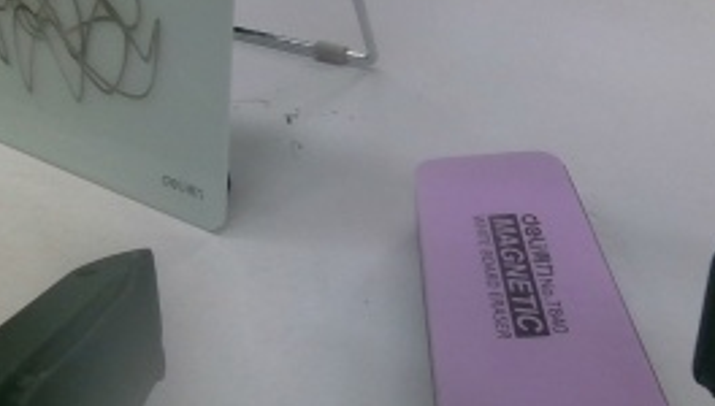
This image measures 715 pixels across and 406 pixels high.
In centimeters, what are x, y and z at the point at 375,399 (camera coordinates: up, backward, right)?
(-5.6, -16.5, 0.5)

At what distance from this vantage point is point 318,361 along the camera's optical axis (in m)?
0.18

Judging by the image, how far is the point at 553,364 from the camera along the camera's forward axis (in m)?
0.14

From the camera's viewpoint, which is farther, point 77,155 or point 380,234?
point 77,155

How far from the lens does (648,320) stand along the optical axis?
0.578 ft

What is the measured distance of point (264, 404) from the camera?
167 millimetres

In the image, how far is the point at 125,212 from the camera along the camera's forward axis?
0.24m

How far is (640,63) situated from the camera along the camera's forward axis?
0.29m

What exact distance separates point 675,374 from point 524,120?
0.443ft

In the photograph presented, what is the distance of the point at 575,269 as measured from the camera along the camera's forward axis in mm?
157

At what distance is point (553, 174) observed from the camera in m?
0.19

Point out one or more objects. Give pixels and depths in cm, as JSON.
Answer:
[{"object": "standing whiteboard", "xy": [69, 58], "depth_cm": 24.5}, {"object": "purple eraser", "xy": [524, 315], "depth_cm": 14.8}, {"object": "scribble", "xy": [50, 12], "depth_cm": 24.4}]

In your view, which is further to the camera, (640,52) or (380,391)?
(640,52)

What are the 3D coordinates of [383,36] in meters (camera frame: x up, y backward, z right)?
(0.095, -0.342, 0.015)

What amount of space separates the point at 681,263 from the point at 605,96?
0.11 metres

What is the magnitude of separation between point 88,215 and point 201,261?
6.2cm

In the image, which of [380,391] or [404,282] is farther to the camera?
[404,282]

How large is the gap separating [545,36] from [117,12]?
0.22m
